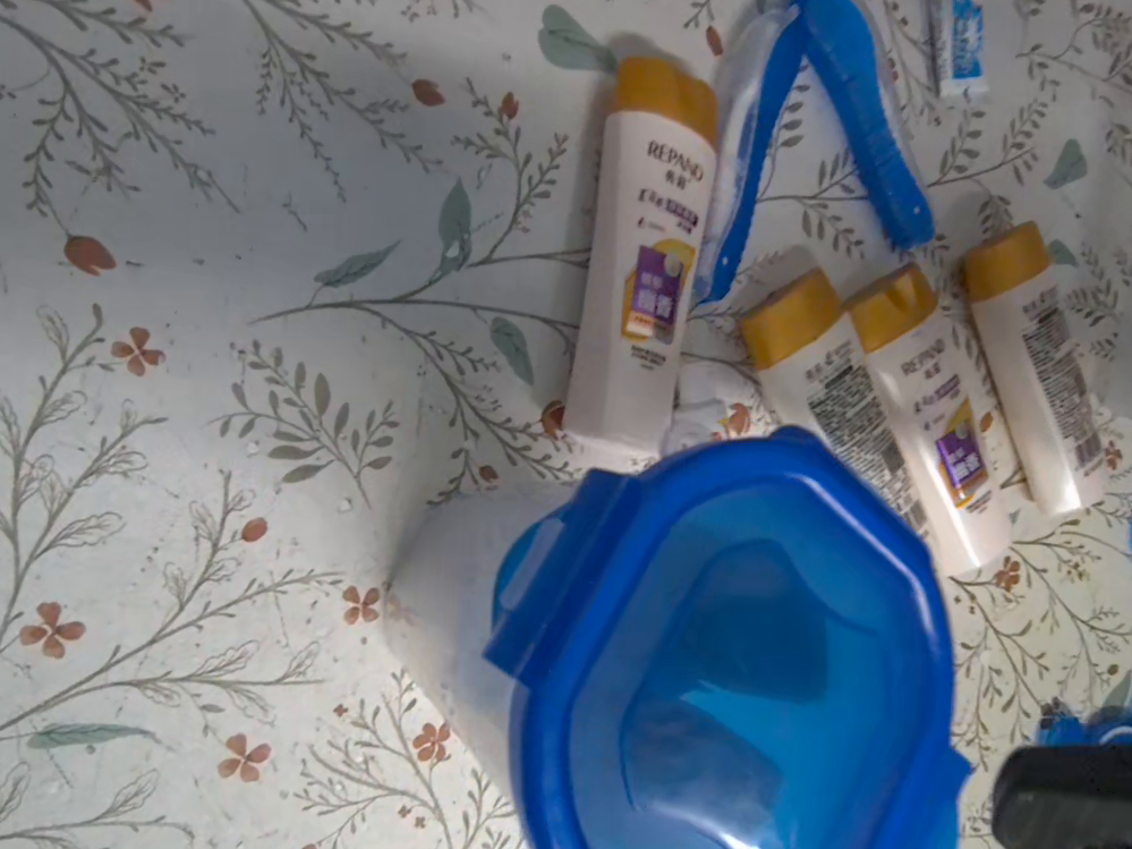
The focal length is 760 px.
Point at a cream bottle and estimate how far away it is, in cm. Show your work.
Pixel: (655, 155)
Endpoints: (591, 251), (694, 265)
Apparent size = √((694 − 591)² + (265 − 251)²) = 104 px
True size ≈ 3.5 cm
Depth = focal length × true size / apparent size = 760 × 3.5 / 104 = 25.6 cm
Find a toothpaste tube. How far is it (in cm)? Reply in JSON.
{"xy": [950, 33], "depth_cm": 31.3}
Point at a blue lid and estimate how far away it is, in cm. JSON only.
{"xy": [692, 826], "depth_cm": 11.7}
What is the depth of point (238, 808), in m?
0.229
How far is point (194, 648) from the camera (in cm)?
22.2
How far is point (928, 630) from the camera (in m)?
0.126
